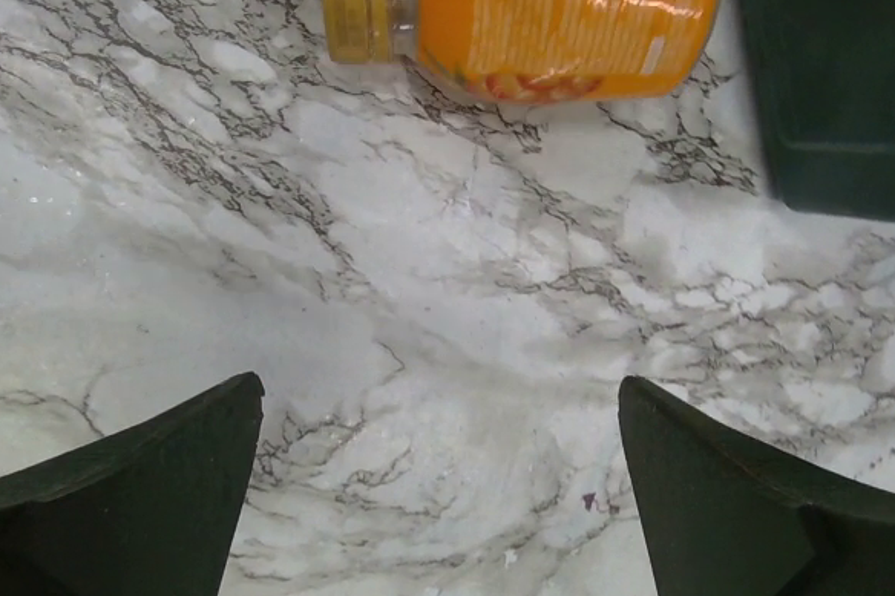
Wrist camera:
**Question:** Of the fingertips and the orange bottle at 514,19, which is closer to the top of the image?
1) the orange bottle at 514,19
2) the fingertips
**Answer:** 1

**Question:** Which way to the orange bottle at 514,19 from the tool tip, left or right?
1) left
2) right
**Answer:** 2

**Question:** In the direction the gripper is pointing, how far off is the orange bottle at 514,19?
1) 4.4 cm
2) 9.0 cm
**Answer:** 2

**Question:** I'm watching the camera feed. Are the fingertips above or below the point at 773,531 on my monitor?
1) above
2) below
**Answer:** 1

